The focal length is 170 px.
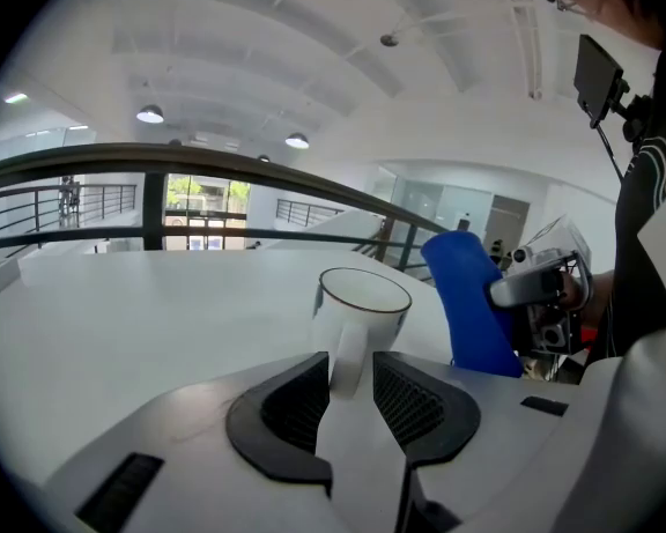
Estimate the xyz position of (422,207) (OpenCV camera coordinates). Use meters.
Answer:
(2.595, -1.746, 4.583)

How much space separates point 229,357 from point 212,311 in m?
0.090

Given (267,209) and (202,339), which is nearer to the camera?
(202,339)

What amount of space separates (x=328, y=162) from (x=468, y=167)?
11.943 feet

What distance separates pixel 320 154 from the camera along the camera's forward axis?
4814 millimetres

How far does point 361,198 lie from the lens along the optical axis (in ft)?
2.797

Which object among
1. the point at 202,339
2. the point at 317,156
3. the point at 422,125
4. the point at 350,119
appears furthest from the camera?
the point at 317,156

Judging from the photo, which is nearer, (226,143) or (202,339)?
(202,339)

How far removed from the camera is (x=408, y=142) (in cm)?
291.0

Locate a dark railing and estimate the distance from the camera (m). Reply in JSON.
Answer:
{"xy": [205, 165], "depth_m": 0.432}

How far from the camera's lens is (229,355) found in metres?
0.159

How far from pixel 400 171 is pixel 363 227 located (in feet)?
8.378

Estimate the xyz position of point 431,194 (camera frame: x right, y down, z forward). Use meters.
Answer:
(2.779, -2.067, 4.319)

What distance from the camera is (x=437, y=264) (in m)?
0.137

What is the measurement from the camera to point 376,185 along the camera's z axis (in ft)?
14.546

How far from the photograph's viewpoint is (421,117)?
255.1 centimetres

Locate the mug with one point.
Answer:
(364, 302)

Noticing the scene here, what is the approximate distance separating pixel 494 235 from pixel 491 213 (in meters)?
0.568

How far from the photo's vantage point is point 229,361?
152 millimetres
